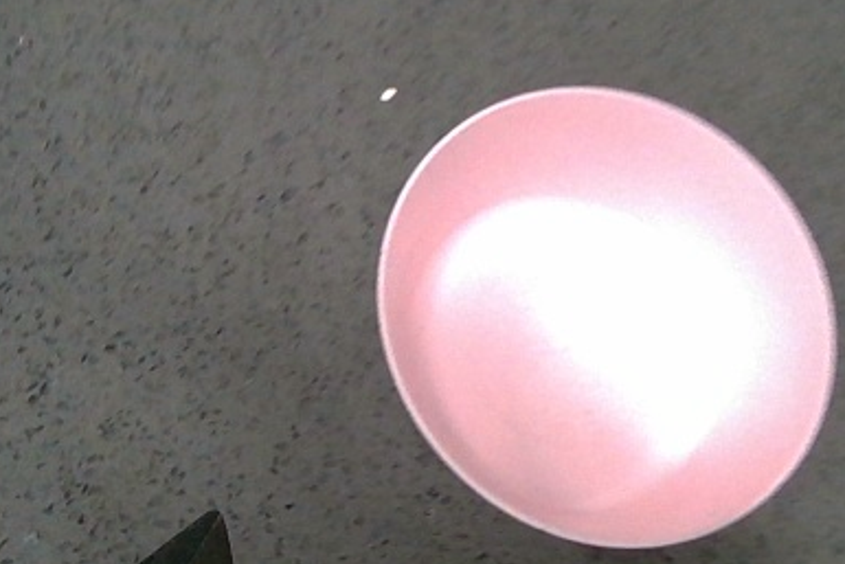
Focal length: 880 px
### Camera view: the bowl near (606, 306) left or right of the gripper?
Right

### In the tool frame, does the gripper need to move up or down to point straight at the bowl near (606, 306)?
Down

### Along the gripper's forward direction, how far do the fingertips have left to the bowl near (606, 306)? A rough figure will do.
16 centimetres

